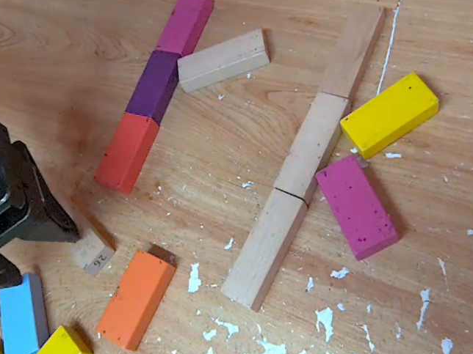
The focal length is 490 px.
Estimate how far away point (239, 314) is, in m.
0.330
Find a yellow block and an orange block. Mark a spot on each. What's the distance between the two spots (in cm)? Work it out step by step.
Yellow block: pixel (402, 107), depth ~ 33.2 cm
Orange block: pixel (148, 275), depth ~ 34.9 cm
Gap across the image ~ 20.5 cm
Depth gap = 34.9 - 33.2 = 1.7 cm
Total distance = sqrt(gap across the image**2 + depth gap**2) = sqrt(20.5**2 + 1.7**2) = 20.6 cm
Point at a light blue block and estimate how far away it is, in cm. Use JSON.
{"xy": [20, 303], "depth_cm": 37.7}
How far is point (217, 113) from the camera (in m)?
0.401
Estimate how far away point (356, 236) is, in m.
0.309
